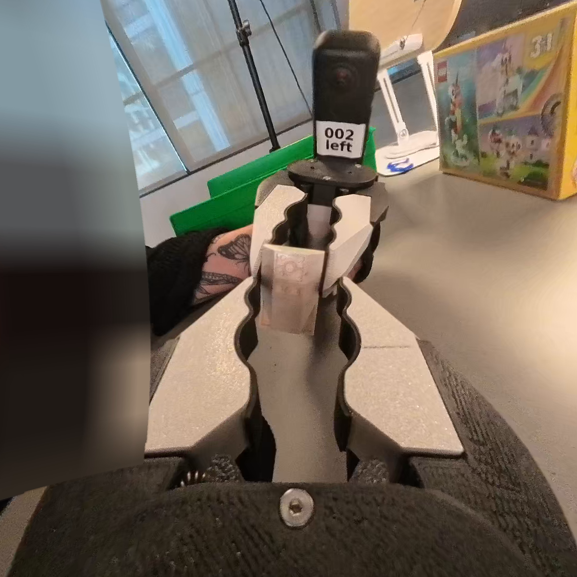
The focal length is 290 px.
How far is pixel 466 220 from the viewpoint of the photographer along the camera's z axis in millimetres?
301

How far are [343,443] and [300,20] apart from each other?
3.097 metres

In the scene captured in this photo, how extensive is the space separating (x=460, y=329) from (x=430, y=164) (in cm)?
38.5

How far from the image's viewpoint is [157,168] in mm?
2988

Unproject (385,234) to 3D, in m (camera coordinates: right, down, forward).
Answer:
(0.116, -0.063, 0.346)

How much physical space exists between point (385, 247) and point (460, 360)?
0.174 metres

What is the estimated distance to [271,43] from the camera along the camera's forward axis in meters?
2.426

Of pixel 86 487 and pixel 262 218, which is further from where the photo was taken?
pixel 262 218

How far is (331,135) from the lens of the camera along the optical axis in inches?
9.59

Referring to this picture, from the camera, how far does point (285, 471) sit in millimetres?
159

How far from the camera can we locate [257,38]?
240.9 centimetres

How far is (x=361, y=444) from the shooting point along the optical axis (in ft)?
0.224

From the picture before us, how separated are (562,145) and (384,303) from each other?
0.201 metres

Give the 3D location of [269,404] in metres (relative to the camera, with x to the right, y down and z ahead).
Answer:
(-0.013, 0.084, 0.205)

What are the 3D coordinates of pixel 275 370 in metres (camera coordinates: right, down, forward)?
(-0.010, 0.067, 0.230)

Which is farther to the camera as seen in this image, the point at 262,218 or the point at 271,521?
the point at 262,218

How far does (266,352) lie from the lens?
25.4 centimetres

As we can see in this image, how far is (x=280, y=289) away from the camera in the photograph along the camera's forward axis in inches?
5.88

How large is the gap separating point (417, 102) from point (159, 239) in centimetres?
274.3

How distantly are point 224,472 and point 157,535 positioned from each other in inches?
0.57
